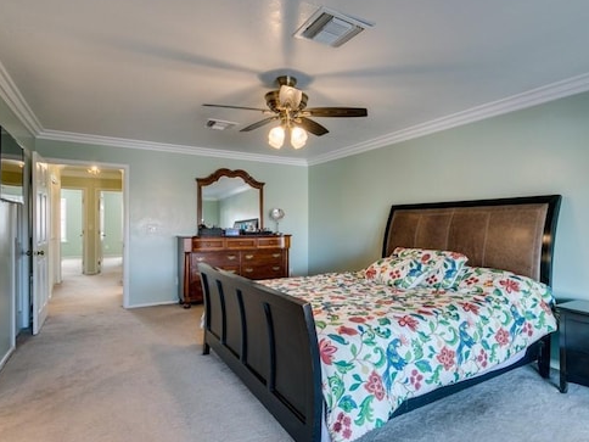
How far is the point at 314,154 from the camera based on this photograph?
6.27 meters

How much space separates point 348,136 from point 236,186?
2256mm

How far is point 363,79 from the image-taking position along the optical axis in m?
2.99

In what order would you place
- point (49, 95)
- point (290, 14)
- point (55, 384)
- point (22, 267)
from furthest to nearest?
point (22, 267) → point (49, 95) → point (55, 384) → point (290, 14)

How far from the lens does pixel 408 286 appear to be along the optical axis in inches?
131

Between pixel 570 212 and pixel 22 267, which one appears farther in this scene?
pixel 22 267

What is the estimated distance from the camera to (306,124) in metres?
3.15

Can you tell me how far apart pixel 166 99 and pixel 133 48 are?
40.4 inches

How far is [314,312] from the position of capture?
8.03 feet

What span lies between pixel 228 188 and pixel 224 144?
2.96 feet

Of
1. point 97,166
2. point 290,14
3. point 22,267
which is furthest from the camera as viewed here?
point 97,166

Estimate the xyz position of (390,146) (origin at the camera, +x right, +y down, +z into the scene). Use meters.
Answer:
(1.30, -1.01, 4.86)

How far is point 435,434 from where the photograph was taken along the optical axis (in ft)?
7.18

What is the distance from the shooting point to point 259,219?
6.51m

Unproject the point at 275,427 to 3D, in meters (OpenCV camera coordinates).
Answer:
(-0.11, 1.29, 2.34)

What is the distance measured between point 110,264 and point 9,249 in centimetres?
769

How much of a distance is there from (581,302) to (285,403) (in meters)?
2.45

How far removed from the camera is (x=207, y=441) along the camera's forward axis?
2232mm

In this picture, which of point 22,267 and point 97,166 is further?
point 97,166

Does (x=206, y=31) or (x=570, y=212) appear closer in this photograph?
(x=206, y=31)

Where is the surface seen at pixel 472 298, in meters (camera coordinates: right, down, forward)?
(1.35, 0.59, 2.68)

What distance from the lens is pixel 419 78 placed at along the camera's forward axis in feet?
9.62

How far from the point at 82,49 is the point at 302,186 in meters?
4.50
